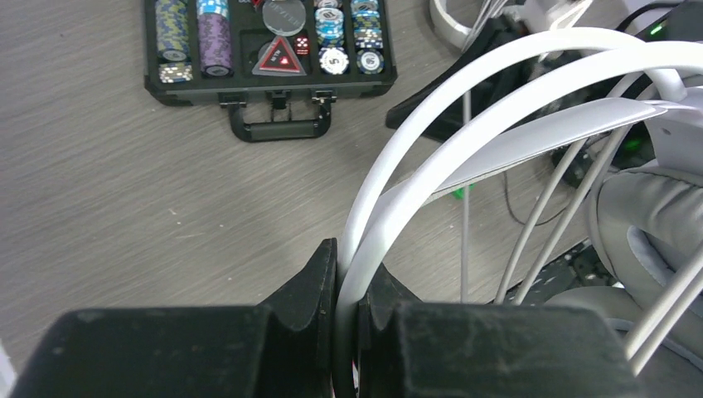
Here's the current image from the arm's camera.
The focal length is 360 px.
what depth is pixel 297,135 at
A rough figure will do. 51 cm.
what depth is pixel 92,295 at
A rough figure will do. 46 cm.
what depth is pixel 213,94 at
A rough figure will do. 47 cm.
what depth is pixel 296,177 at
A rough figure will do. 52 cm.
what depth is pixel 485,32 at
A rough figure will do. 29 cm.
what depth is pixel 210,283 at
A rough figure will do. 48 cm.
